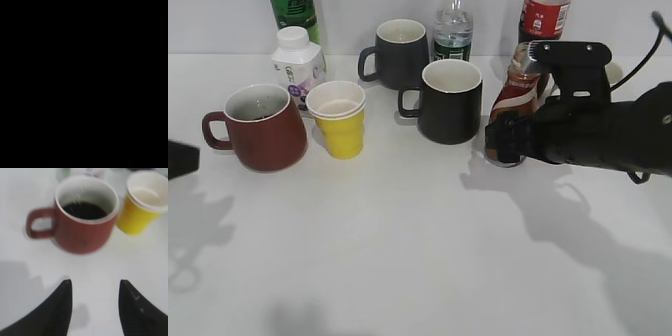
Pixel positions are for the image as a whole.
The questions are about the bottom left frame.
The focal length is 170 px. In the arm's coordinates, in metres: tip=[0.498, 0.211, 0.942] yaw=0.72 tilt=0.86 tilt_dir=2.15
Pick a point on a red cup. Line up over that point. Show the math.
Red cup: at (78, 220)
Going straight down, the gripper lands at: (79, 312)
Offset right in the picture ≈ -0.012 m
Offset up in the picture ≈ 0.080 m
Picture right, in the arm's axes = (cos(yaw), sin(yaw)) = (cos(0.72), sin(0.72)) = (0.752, 0.659)
Picture up, in the arm's axes = (-sin(yaw), cos(yaw)) = (-0.659, 0.752)
Move = offset right · picture right + offset up · picture up = -0.012 · (0.752, 0.659) + 0.080 · (-0.659, 0.752) = (-0.062, 0.052) m
New position = tip + move = (0.498, 0.211) + (-0.062, 0.052) = (0.436, 0.263) m
Length of the move = √((-0.062)² + 0.052²) = 0.081 m
Lined up to begin with (within 0.02 m)? 0.081 ≥ 0.02, so no
